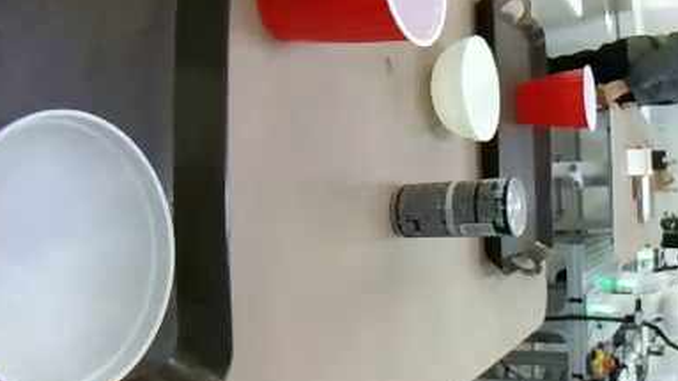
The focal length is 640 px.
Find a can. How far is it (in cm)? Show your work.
Pixel: (464, 208)
Opposite edges: (392, 207), (526, 207)
Apparent size = 526 - 392 = 134 px
Real size ≈ 12.1 cm
Depth = focal length * real size / apparent size = 640 * 12.1 / 134 = 57.8 cm
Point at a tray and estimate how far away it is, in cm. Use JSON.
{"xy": [100, 18], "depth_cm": 28.6}
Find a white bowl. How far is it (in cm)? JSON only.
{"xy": [55, 252], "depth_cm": 26.1}
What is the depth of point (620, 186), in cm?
239.1
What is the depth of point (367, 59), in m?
0.551
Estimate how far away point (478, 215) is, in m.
0.546
